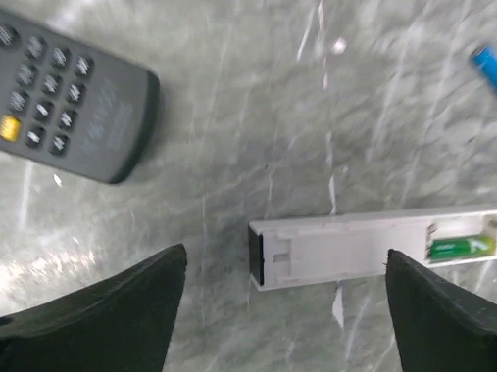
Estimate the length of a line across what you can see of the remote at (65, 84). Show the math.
Physical size ~ 4.5 cm
Edge pixels: (40, 162), (79, 42)
Size in the image = sqrt((79 - 40)**2 + (162 - 42)**2) = 126 px
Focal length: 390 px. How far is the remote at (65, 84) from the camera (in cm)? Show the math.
Distance from the camera = focal length * physical size / size in the image = 390 * 4.5 / 126 = 13.9 cm
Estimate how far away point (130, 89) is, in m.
0.142
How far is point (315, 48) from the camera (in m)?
0.186
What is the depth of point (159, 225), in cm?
17.8
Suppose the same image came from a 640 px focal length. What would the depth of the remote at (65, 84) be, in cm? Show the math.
Distance from the camera = focal length * physical size / size in the image = 640 * 4.5 / 126 = 22.9 cm
